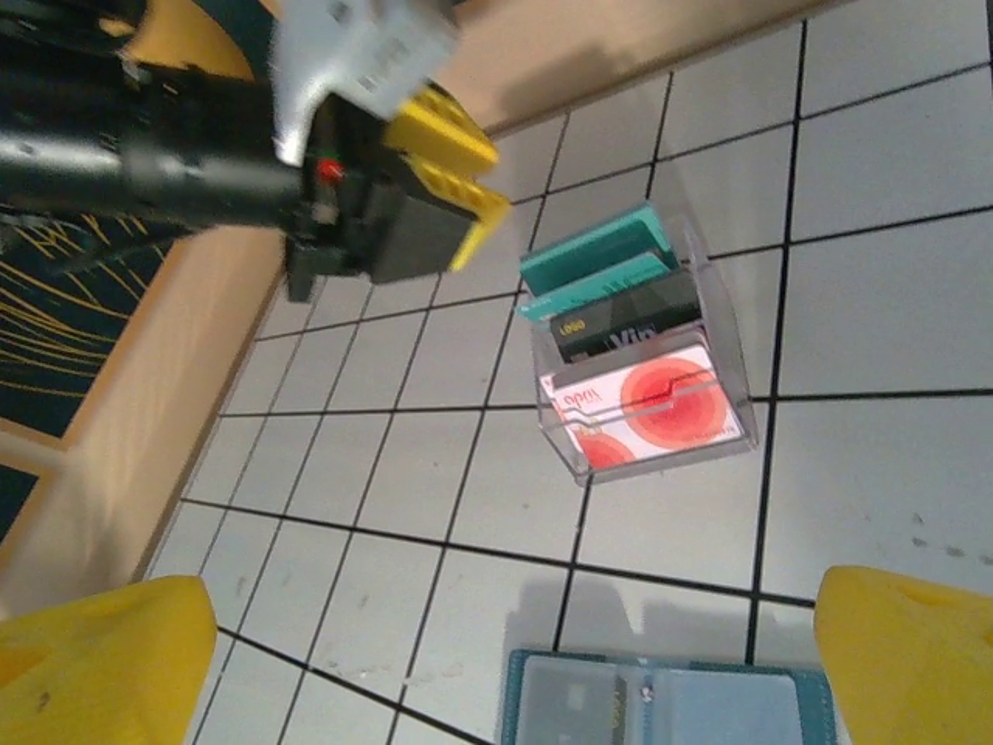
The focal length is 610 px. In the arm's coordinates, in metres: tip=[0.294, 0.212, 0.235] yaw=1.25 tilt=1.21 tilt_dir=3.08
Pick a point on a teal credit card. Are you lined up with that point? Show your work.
Teal credit card: pixel (632, 233)
Spot straight below the gripper: below the picture
Offset right in the picture ~ -0.011 m
Offset up in the picture ~ 0.239 m
Picture right, in the arm's axes = (cos(yaw), sin(yaw)) = (cos(1.25), sin(1.25)) = (0.315, 0.949)
Picture up, in the arm's axes = (-sin(yaw), cos(yaw)) = (-0.949, 0.315)
Move = offset right * picture right + offset up * picture up = -0.011 * (0.315, 0.949) + 0.239 * (-0.949, 0.315) = (-0.230, 0.065) m
Target = tip + move = (0.294, 0.212) + (-0.230, 0.065) = (0.064, 0.277) m
Distance to move = sqrt((-0.230)**2 + 0.065**2) = 0.239 m
Lined up (within 0.02 m)? 0.239 >= 0.02, so no
